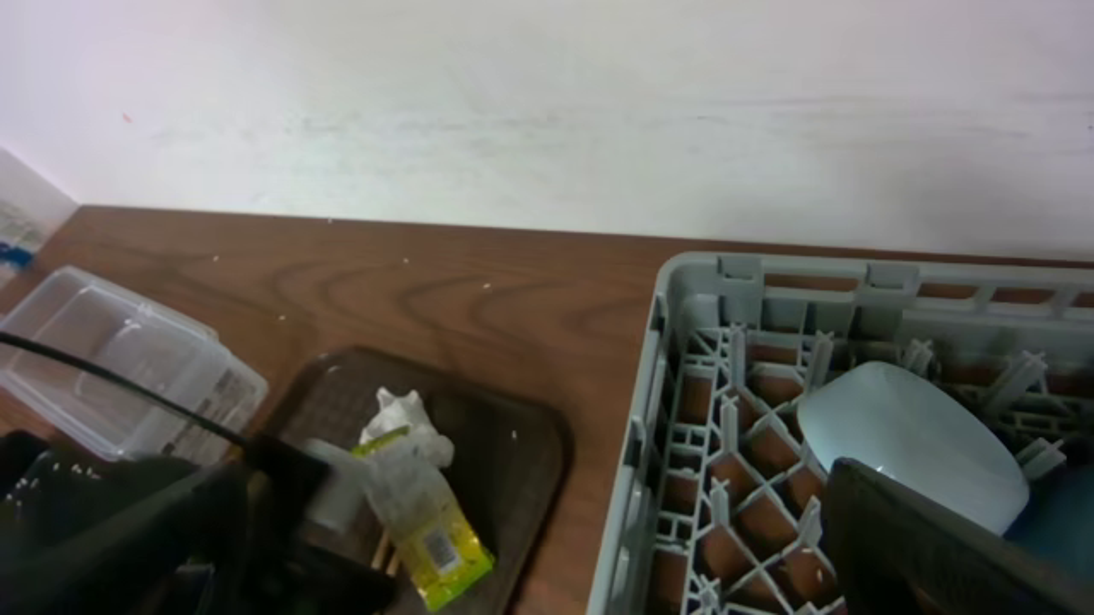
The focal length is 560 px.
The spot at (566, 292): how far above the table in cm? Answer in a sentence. It's 0.0cm up.
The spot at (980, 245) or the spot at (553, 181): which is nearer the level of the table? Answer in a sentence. The spot at (980, 245) is lower.
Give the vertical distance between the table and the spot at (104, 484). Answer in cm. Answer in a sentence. Its height is 26.4cm.
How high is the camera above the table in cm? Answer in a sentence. It's 42.8cm up.
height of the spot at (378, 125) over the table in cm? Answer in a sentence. Its height is 14.2cm.
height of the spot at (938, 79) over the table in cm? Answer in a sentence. Its height is 16.7cm.
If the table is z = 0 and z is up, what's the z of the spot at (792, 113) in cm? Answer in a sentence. It's 14.4cm up.
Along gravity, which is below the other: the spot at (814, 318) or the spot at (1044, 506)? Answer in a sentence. The spot at (814, 318) is lower.
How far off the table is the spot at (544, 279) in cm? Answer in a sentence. It's 0.0cm up.
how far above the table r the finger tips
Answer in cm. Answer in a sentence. The drop is 33.4cm.
